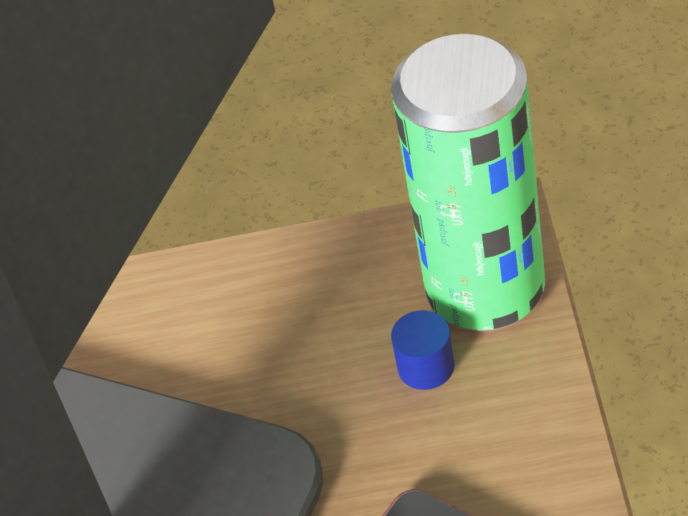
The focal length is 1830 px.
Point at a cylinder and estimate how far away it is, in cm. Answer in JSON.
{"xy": [423, 350], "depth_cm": 76.5}
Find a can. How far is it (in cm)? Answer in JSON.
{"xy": [471, 179], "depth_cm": 71.6}
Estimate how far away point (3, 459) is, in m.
0.614
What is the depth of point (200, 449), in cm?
76.5
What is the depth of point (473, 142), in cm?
70.1
